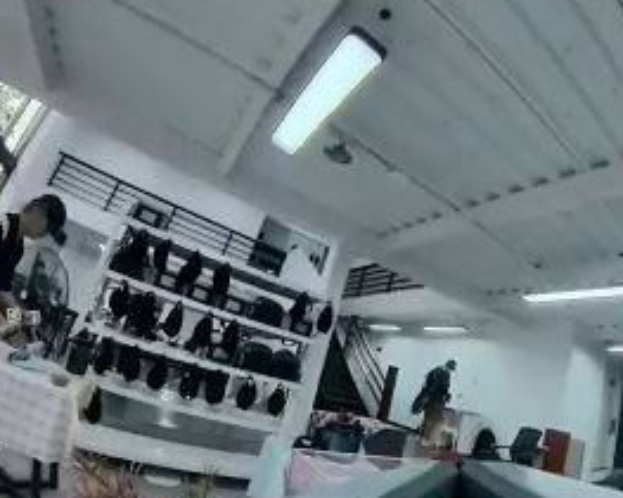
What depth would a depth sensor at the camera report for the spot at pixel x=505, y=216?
It's roughly 255 centimetres from the lens.
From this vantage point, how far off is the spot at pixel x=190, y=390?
I'd say 283 centimetres.
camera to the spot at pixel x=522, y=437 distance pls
Around 396 centimetres.
